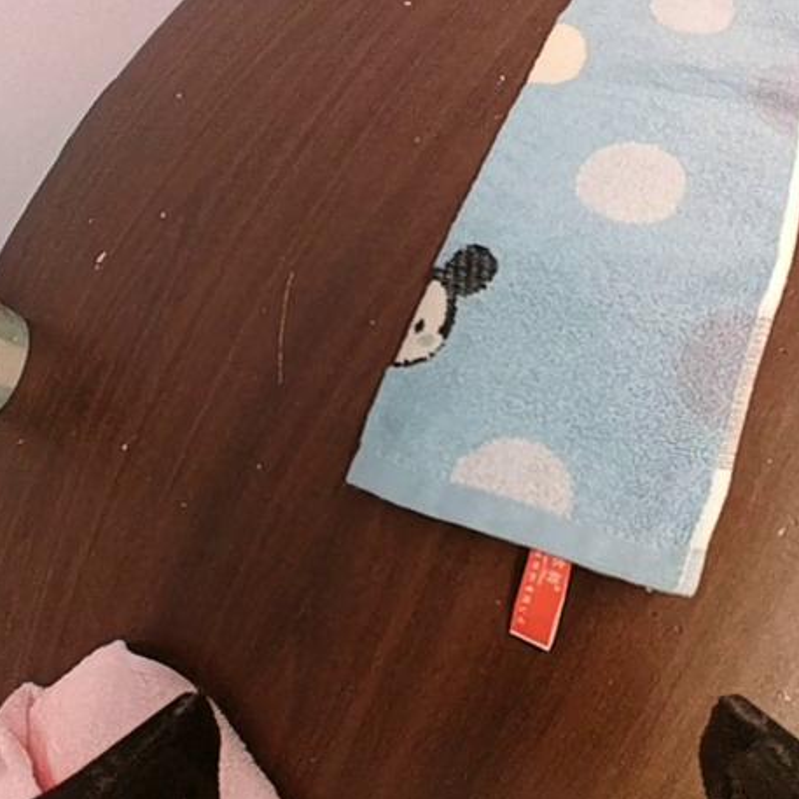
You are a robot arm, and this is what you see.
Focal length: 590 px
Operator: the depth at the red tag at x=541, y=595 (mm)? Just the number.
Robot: 182
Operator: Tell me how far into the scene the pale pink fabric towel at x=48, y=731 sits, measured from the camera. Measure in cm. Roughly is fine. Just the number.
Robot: 21
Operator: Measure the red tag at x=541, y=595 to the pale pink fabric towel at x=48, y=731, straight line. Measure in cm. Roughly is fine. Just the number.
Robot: 25
